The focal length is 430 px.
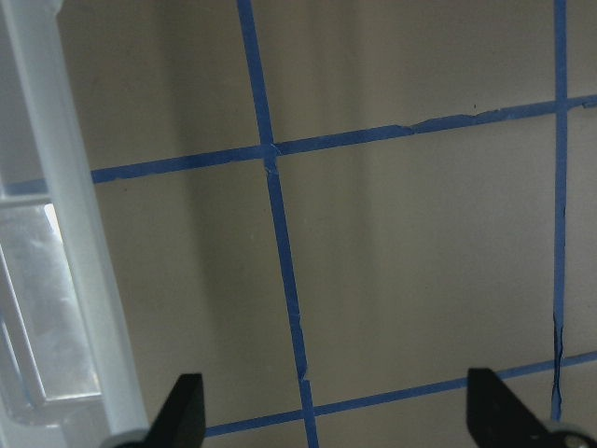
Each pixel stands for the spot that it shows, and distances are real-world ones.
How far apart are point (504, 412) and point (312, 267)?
248 millimetres

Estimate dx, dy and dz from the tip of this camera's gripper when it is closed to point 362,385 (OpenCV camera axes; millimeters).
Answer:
(43, 91, 235)

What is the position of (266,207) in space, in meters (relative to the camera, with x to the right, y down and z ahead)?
(-0.030, -0.011, 0.344)

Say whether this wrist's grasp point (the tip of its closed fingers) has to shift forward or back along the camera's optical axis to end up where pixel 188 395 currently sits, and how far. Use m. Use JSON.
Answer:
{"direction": "back", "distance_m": 0.030}

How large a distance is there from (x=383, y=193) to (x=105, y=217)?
220mm

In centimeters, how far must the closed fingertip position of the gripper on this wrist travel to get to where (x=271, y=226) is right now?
20.0

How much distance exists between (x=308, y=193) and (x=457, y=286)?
158 millimetres

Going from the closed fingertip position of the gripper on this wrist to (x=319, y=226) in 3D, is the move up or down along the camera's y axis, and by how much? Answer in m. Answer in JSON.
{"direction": "up", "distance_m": 0.056}

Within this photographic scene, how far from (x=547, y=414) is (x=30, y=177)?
0.510 metres

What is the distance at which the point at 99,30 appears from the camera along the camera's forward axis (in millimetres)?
300

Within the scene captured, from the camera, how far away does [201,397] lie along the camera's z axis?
0.460 feet

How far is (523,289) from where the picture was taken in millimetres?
387

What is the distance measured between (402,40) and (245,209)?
0.175m

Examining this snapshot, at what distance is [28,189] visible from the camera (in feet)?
1.053

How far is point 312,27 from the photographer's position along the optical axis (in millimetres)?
314

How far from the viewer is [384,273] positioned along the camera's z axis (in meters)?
0.369

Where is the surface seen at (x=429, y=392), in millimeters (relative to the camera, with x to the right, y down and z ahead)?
(118, 161, 404)

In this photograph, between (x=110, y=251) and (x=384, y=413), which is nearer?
(x=110, y=251)

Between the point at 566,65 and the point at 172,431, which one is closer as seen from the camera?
the point at 172,431

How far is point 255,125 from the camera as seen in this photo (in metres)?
0.327

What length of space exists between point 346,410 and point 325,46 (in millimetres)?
316

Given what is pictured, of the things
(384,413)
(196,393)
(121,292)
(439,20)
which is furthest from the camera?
(384,413)

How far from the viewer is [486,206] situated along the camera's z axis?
1.193 feet

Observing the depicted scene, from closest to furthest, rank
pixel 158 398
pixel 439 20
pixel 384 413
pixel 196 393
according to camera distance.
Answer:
1. pixel 196 393
2. pixel 439 20
3. pixel 158 398
4. pixel 384 413

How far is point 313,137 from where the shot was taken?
1.097 feet

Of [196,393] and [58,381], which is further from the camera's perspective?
[58,381]

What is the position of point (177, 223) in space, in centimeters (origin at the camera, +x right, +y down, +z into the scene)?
(-10.0, 0.2, 34.0)
